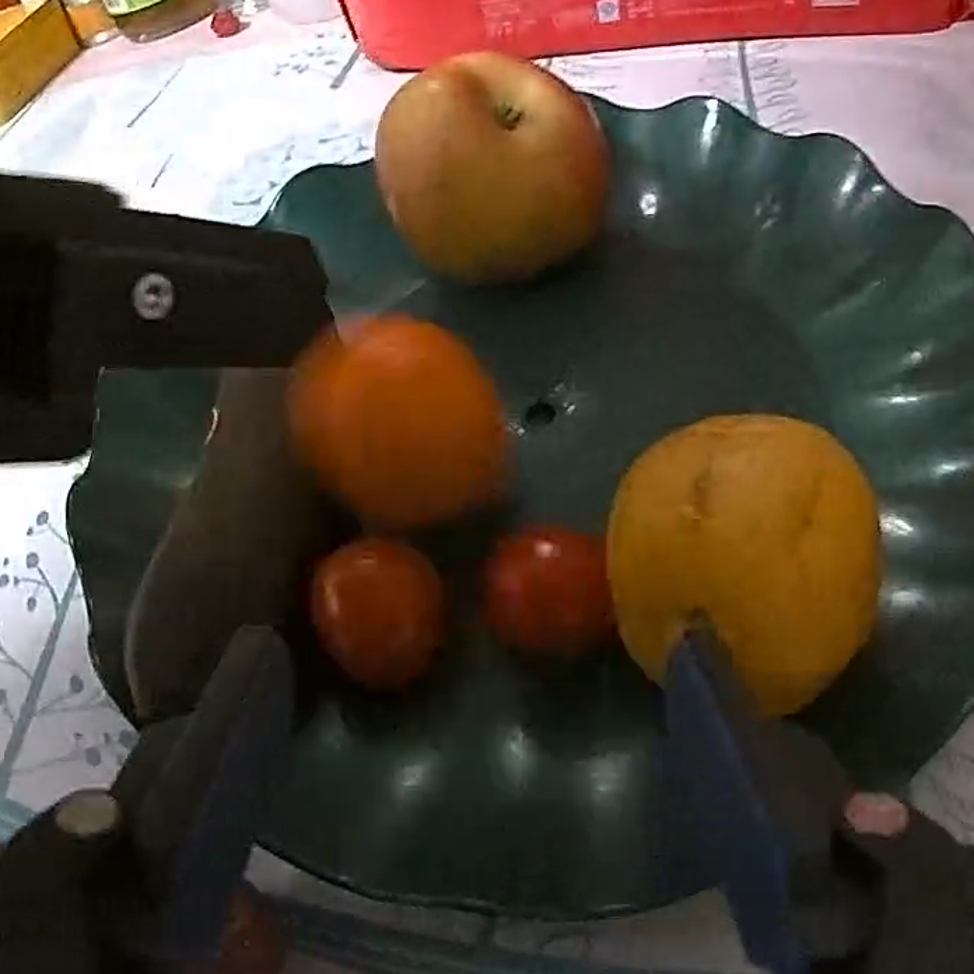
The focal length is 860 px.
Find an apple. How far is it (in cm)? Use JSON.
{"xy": [486, 151], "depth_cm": 21.2}
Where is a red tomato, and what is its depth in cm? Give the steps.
Pixel: (547, 599)
Edges: (549, 526), (549, 655)
Span in the image = 655 − 526 = 129 px
Physical span ≈ 2.5 cm
Depth = focal length × physical span / span in the image = 860 × 2.5 / 129 = 16.7 cm
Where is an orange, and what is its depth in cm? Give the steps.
Pixel: (392, 410)
Edges: (362, 319), (431, 525)
Span in the image = √((431 − 362)² + (525 − 319)²) = 217 px
Physical span ≈ 4.5 cm
Depth = focal length × physical span / span in the image = 860 × 4.5 / 217 = 17.8 cm
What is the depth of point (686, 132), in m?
0.25
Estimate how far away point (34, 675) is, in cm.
19.9
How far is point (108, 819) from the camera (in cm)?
7.5
